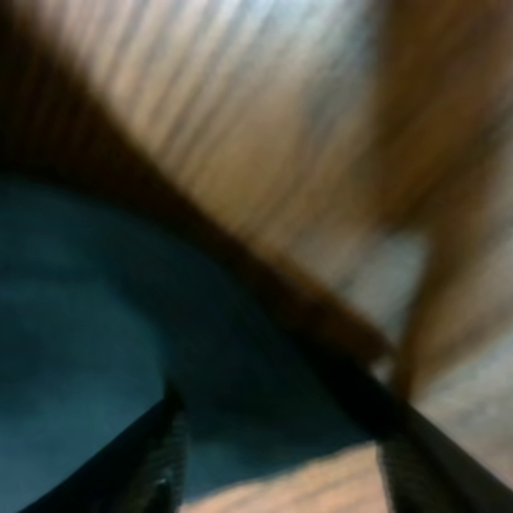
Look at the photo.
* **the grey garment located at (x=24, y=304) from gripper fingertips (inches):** 2.1
